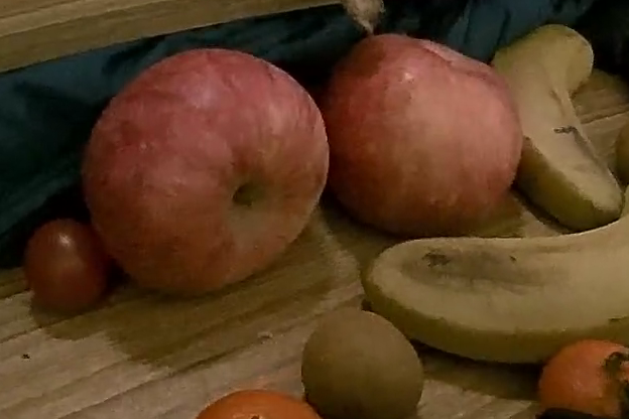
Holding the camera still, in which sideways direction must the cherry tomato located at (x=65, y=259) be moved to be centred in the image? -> right
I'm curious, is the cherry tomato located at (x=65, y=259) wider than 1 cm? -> Yes
